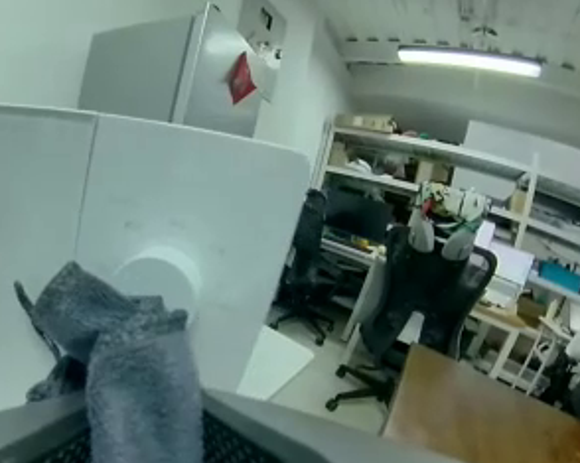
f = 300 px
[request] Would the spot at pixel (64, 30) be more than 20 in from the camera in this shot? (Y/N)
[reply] Y.
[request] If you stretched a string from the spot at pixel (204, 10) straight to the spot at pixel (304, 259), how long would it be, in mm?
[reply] About 1844 mm.
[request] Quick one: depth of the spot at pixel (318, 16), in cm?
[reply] About 266.1 cm.
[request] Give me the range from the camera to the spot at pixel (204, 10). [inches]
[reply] About 29.2 in.
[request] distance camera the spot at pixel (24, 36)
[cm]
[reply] About 68.7 cm.
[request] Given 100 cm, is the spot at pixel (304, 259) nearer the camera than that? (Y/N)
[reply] N.
